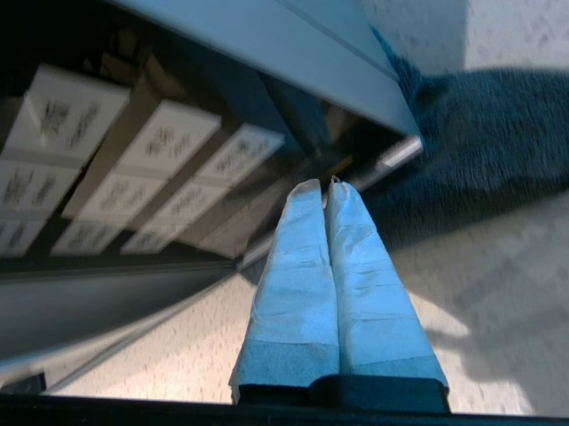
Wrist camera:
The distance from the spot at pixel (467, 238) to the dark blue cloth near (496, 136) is 4.2 cm.
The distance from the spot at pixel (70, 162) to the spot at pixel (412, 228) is 13.2 cm.
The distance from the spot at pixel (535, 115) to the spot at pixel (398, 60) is 5.6 cm.
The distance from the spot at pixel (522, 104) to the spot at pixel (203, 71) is 11.3 cm.
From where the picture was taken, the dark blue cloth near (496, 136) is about 13.5 cm away.
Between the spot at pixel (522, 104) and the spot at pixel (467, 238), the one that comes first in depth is the spot at pixel (522, 104).
